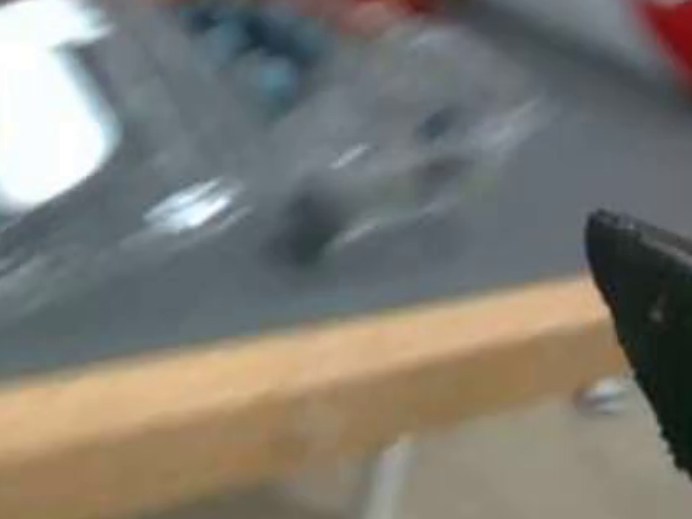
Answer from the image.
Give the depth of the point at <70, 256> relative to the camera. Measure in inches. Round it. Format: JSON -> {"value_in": 9}
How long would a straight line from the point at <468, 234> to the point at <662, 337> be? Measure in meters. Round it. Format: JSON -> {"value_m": 0.17}
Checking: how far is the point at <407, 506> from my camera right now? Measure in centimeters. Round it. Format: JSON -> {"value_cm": 139}
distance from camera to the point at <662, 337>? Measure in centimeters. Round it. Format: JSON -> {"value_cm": 11}
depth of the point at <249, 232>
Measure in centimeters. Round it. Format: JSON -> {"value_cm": 25}
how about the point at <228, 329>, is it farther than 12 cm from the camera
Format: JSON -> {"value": true}
